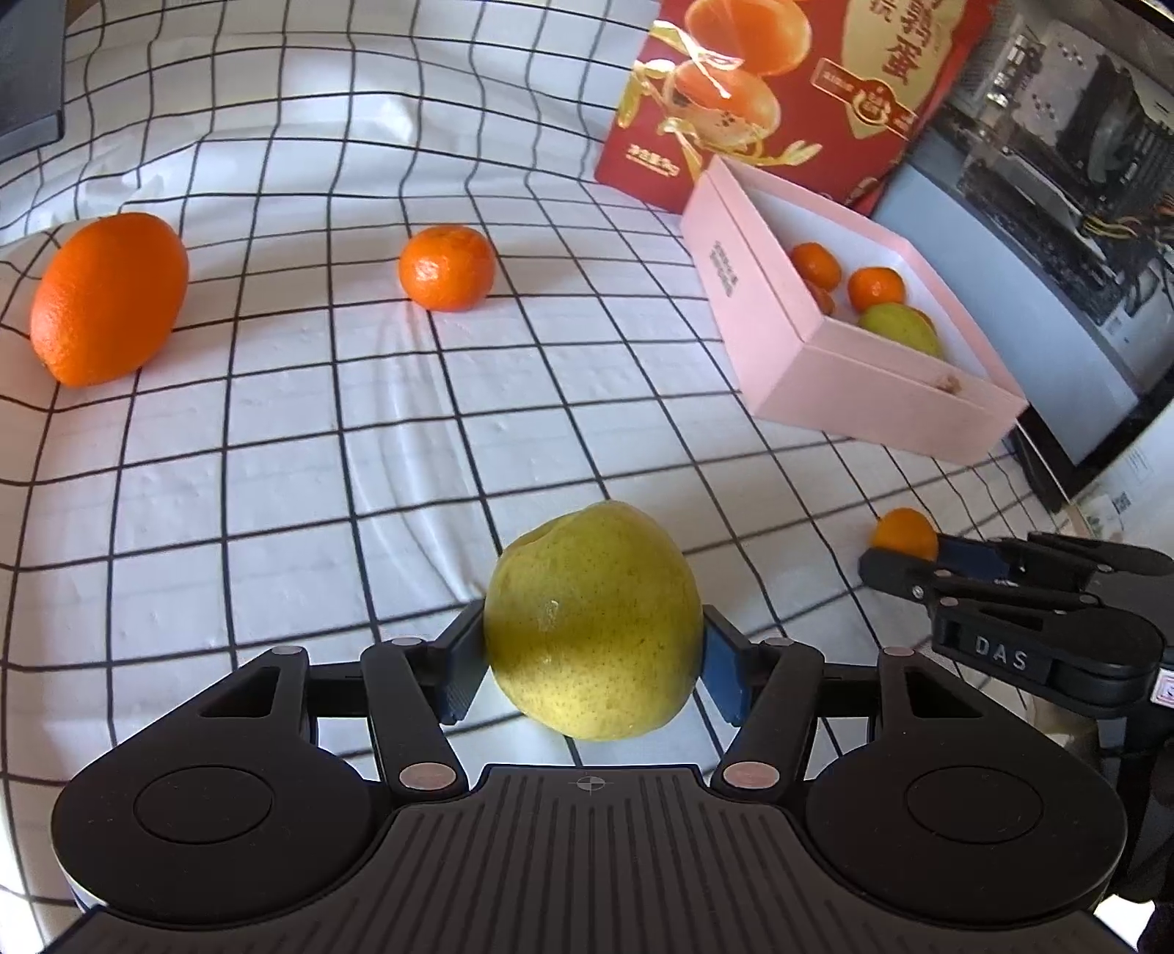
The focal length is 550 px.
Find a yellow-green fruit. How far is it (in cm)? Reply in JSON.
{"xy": [593, 604], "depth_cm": 11.6}
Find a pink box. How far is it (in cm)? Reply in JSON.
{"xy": [808, 369], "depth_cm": 24.4}
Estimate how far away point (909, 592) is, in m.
0.196
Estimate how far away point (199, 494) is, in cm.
16.2
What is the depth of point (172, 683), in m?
0.124
